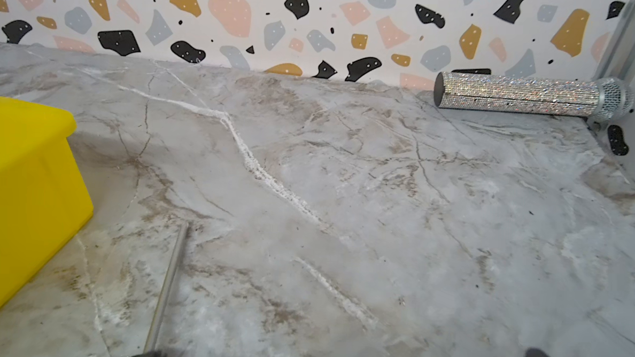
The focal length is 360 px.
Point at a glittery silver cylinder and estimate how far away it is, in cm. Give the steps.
Pixel: (527, 96)
Edges: (433, 93), (633, 102)
Span in pixels = √((633 − 433)² + (102 − 93)²) = 200 px
True span ≈ 22.7 cm
Depth = focal length × true span / span in pixels = 360 × 22.7 / 200 = 40.9 cm
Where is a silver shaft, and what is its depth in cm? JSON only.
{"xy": [166, 285], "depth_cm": 21.9}
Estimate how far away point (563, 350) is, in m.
0.209
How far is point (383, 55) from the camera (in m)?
0.485
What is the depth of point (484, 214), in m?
0.293
